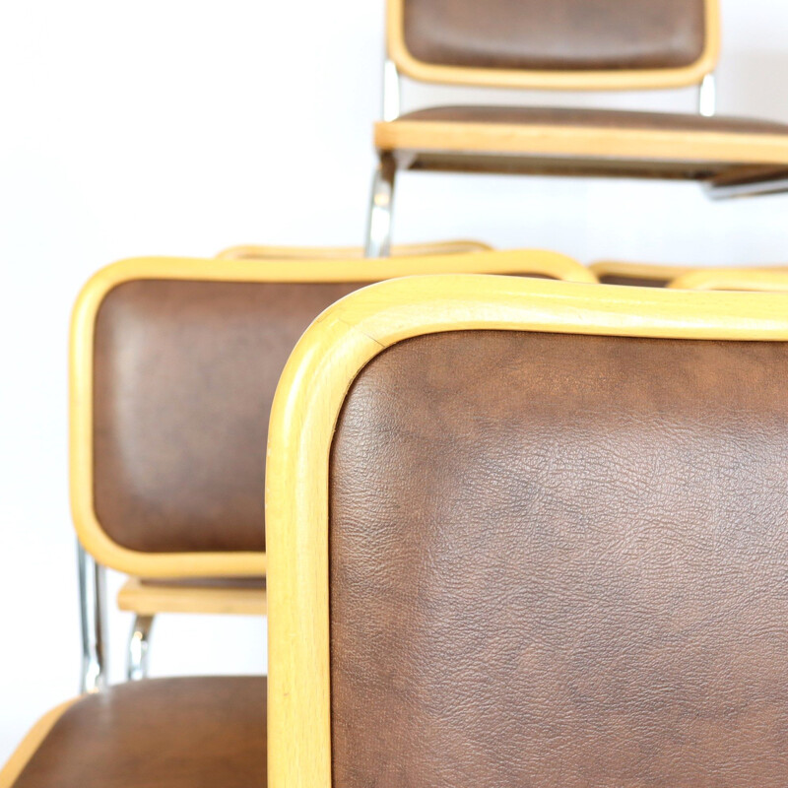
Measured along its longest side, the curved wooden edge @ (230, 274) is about 0.5 meters.
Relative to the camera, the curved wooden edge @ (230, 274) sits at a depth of 1.3 meters.
